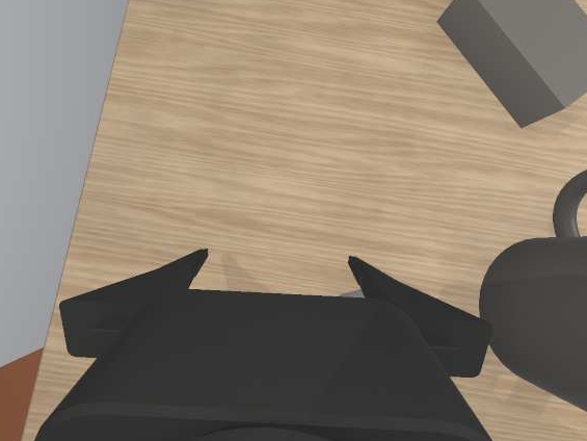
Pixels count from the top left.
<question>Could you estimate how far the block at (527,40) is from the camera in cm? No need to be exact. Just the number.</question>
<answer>17</answer>
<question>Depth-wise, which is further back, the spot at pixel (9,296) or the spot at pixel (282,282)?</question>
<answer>spot at pixel (9,296)</answer>
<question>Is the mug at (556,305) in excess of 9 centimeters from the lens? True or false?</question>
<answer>True</answer>
